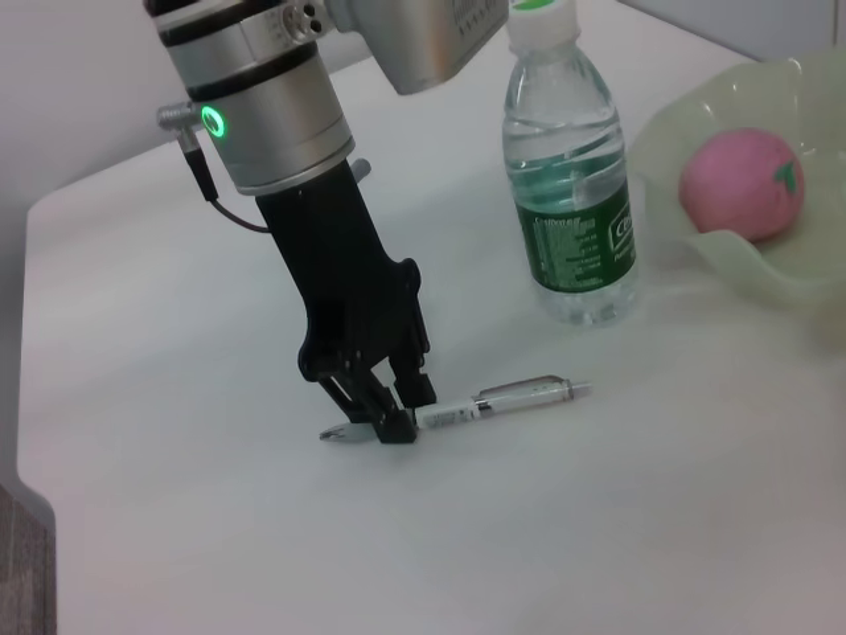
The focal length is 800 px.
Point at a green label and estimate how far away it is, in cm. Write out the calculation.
Pixel: (579, 252)
Edges: (527, 253), (632, 232)
Span in the image = sqrt((632 - 527)^2 + (253 - 232)^2) = 107 px
Physical span: about 5.6 cm
Distance from the camera = focal length * physical span / span in the image = 800 * 5.6 / 107 = 41.9 cm
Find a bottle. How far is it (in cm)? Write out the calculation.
Pixel: (562, 135)
Edges: (506, 168), (625, 155)
Span in the image = sqrt((625 - 506)^2 + (168 - 155)^2) = 120 px
Physical span: about 5.9 cm
Distance from the camera = focal length * physical span / span in the image = 800 * 5.9 / 120 = 39.3 cm
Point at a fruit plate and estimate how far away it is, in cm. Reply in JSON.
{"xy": [795, 98], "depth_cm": 50.7}
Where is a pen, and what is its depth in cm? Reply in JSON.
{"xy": [542, 390], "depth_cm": 42.8}
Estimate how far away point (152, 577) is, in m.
0.405
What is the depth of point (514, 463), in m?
0.399
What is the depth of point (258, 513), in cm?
41.8
